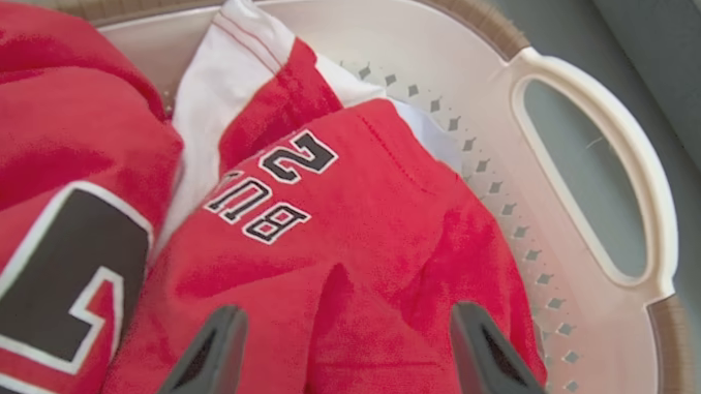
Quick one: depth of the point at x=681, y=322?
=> 7.4 in.
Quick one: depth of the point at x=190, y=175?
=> 6.7 in.
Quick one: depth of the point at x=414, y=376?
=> 5.2 in.
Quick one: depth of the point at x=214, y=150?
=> 7.4 in.
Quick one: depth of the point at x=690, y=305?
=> 15.4 in.
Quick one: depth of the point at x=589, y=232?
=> 8.4 in.
